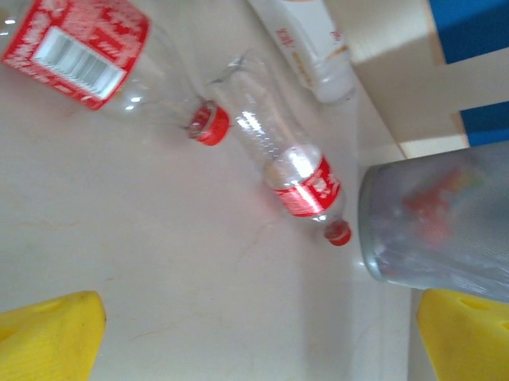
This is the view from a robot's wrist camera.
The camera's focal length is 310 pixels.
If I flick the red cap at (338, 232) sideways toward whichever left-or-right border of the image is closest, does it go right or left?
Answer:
right
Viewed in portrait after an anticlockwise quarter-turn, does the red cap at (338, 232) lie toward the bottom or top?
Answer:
top
